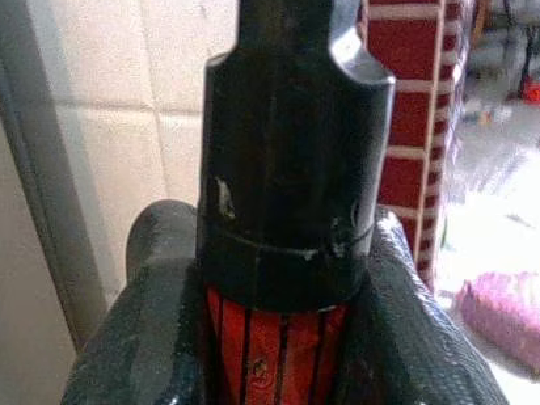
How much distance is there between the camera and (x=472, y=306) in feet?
3.855

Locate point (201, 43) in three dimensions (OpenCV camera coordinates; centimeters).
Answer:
(-5.9, -13.4, 45.2)

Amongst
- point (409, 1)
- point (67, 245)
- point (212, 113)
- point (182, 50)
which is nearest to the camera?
point (212, 113)

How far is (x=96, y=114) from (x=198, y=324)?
513mm

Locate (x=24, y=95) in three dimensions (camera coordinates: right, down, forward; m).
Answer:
(-0.269, -0.118, 0.569)

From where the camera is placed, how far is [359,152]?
62 mm

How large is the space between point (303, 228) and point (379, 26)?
0.348 metres

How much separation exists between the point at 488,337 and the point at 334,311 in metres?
1.201

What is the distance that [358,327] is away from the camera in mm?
71

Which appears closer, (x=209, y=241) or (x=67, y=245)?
(x=209, y=241)

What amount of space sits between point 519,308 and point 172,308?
1.215 meters

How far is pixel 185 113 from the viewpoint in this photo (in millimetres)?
490

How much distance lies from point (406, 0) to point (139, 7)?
0.754 feet

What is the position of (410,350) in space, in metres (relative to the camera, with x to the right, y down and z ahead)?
(0.016, 0.017, 0.062)

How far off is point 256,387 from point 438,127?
13.96 inches

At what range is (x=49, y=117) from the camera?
1.868 ft

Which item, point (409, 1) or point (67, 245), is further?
point (67, 245)

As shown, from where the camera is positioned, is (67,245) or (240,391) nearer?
(240,391)

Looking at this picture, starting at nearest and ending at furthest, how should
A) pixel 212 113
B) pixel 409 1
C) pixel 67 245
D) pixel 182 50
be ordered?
pixel 212 113
pixel 409 1
pixel 182 50
pixel 67 245

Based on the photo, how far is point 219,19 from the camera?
17.16 inches

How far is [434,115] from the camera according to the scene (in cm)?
39.4

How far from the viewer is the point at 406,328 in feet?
0.214

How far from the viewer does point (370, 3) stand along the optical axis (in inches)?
14.82
